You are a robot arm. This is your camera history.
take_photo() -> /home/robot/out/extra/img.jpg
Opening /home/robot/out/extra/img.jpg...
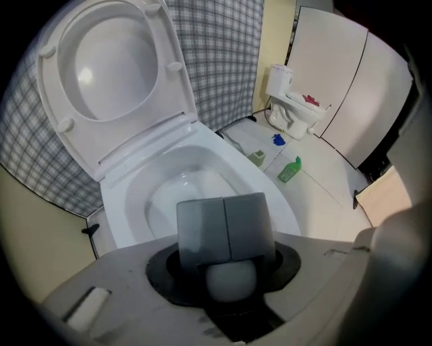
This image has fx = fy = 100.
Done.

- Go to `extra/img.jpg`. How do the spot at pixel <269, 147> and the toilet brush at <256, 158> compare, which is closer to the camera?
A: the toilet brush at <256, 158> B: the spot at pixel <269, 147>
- A
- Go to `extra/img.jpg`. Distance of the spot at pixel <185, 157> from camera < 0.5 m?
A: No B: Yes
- B
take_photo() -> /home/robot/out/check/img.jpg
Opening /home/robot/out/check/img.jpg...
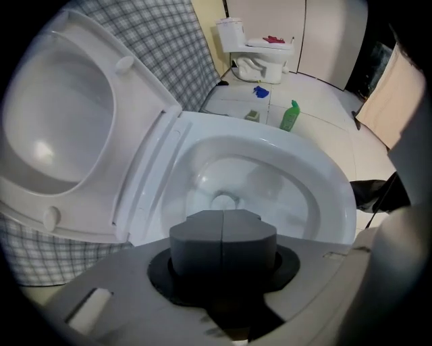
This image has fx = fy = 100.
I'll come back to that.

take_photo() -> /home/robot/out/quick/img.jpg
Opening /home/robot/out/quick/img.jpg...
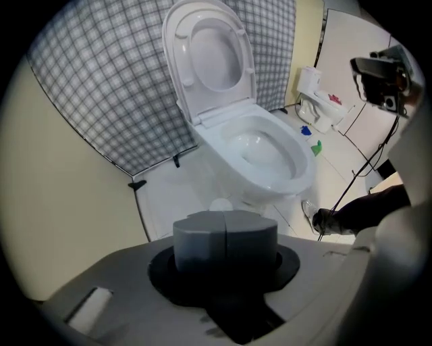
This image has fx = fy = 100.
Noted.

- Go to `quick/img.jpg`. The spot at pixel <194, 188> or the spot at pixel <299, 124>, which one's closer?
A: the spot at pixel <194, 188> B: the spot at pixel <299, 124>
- A
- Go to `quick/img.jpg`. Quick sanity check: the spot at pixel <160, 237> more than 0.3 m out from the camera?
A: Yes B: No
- A
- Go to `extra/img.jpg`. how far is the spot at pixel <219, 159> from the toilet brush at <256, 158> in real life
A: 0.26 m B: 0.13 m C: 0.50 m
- C
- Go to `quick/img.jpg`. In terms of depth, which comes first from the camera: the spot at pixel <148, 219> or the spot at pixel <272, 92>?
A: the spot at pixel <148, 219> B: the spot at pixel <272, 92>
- A
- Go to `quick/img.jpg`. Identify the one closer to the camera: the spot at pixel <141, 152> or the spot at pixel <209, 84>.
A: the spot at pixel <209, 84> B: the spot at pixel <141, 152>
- A
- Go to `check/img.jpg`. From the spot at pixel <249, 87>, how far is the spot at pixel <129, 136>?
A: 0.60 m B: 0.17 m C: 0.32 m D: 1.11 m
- D
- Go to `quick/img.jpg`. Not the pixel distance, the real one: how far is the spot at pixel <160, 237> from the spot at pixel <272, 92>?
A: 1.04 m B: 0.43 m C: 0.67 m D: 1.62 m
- D
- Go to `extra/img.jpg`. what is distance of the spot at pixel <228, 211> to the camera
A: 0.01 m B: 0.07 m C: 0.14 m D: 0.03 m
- B
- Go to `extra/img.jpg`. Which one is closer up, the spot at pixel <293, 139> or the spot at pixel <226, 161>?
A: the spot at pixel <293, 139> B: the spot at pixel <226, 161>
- B
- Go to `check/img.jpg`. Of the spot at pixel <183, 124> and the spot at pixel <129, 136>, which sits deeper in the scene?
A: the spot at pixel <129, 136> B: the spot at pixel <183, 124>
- B
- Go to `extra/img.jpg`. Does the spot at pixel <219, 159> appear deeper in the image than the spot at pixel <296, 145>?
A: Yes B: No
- B
